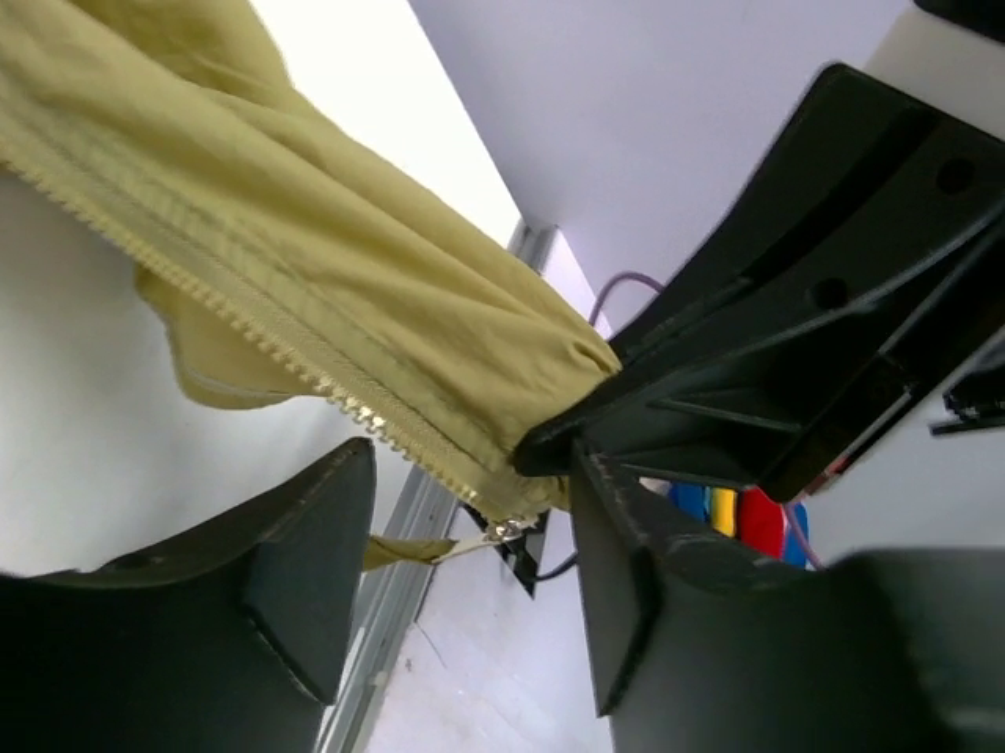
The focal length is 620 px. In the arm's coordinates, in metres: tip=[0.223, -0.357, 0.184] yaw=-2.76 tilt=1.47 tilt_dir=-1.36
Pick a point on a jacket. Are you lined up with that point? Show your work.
Jacket: at (302, 267)
Where the gripper would land, going straight down: (468, 451)
Offset right in the picture ≈ -0.045 m
Offset up in the picture ≈ 0.032 m
Picture right, in the arm's axes = (cos(yaw), sin(yaw)) = (cos(-2.76), sin(-2.76)) = (-0.928, -0.372)
Picture up, in the arm's axes = (-sin(yaw), cos(yaw)) = (0.372, -0.928)
Move = offset right × picture right + offset up × picture up = -0.045 × (-0.928, -0.372) + 0.032 × (0.372, -0.928) = (0.054, -0.013) m
Goal = tip + move = (0.223, -0.357) + (0.054, -0.013) = (0.277, -0.370) m
Length of the move = √(0.054² + (-0.013)²) = 0.056 m
Lined up (within 0.02 m)? 0.056 ≥ 0.02, so no
